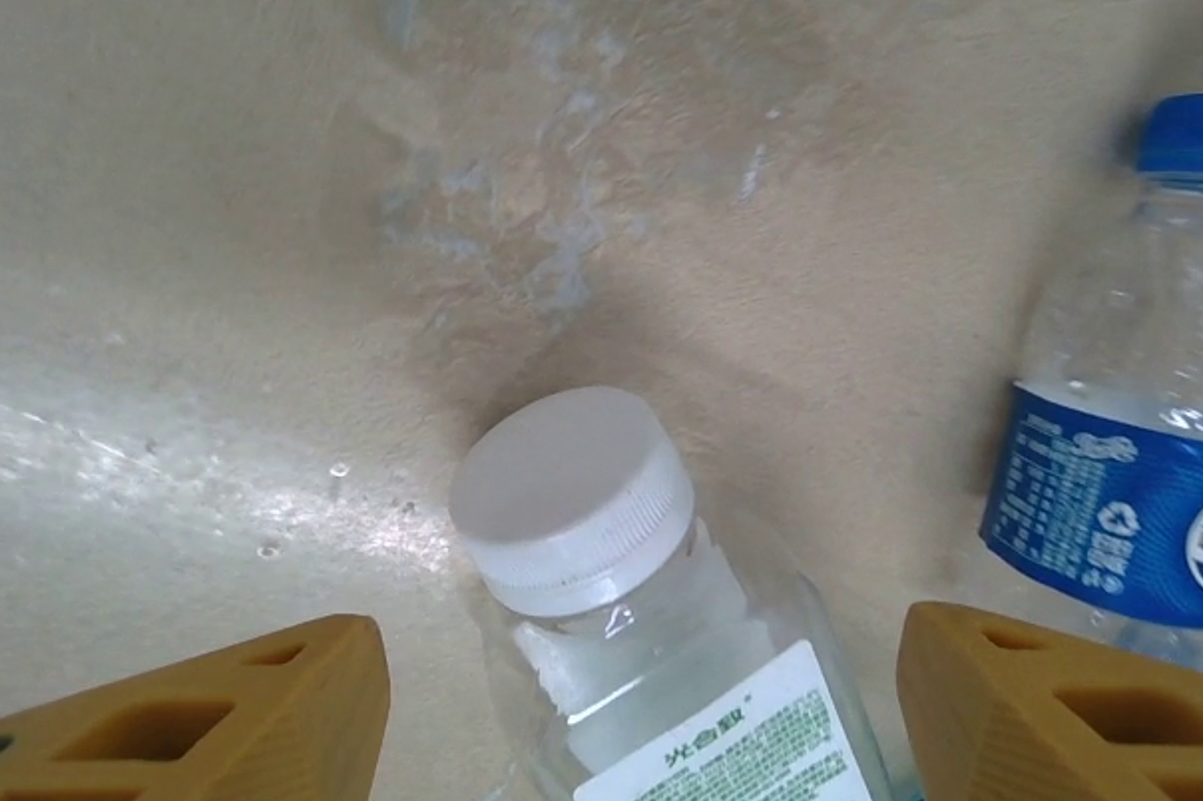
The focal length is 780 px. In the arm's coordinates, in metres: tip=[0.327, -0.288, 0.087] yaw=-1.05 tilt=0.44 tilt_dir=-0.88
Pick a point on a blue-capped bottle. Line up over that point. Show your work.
Blue-capped bottle: at (1130, 503)
Where the gripper would land: (551, 512)
Offset right in the picture ≈ 0.124 m
Offset up in the picture ≈ -0.023 m
Picture right, in the arm's axes = (cos(yaw), sin(yaw)) = (cos(-1.05), sin(-1.05)) = (0.498, -0.867)
Picture up, in the arm's axes = (-sin(yaw), cos(yaw)) = (0.867, 0.498)
Move = offset right × picture right + offset up × picture up = 0.124 × (0.498, -0.867) + (-0.023) × (0.867, 0.498) = (0.042, -0.119) m
Goal = tip + move = (0.327, -0.288) + (0.042, -0.119) = (0.369, -0.407) m
Length of the move = √(0.042² + (-0.119)²) = 0.126 m
Already lined up (within 0.02 m)? 0.126 ≥ 0.02, so no
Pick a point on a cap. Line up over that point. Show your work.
Cap: at (572, 495)
Where the gripper would land: (551, 512)
Offset right in the picture ≈ 0.003 m
Offset up in the picture ≈ 0.002 m
Picture right, in the arm's axes = (cos(yaw), sin(yaw)) = (cos(-1.05), sin(-1.05)) = (0.498, -0.867)
Picture up, in the arm's axes = (-sin(yaw), cos(yaw)) = (0.867, 0.498)
Move = offset right × picture right + offset up × picture up = 0.003 × (0.498, -0.867) + 0.002 × (0.867, 0.498) = (0.003, -0.002) m
Goal = tip + move = (0.327, -0.288) + (0.003, -0.002) = (0.330, -0.290) m
Length of the move = √(0.003² + (-0.002)²) = 0.004 m
Already lined up (within 0.02 m)? 0.004 < 0.02, so yes
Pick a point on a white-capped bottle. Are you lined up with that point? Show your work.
White-capped bottle: at (674, 694)
Where the gripper would land: (551, 512)
Offset right in the picture ≈ 0.021 m
Offset up in the picture ≈ -0.044 m
Picture right, in the arm's axes = (cos(yaw), sin(yaw)) = (cos(-1.05), sin(-1.05)) = (0.498, -0.867)
Picture up, in the arm's axes = (-sin(yaw), cos(yaw)) = (0.867, 0.498)
Move = offset right × picture right + offset up × picture up = 0.021 × (0.498, -0.867) + (-0.044) × (0.867, 0.498) = (-0.028, -0.040) m
Goal = tip + move = (0.327, -0.288) + (-0.028, -0.040) = (0.299, -0.328) m
Length of the move = √((-0.028)² + (-0.040)²) = 0.049 m
Lined up (within 0.02 m)? 0.049 ≥ 0.02, so no
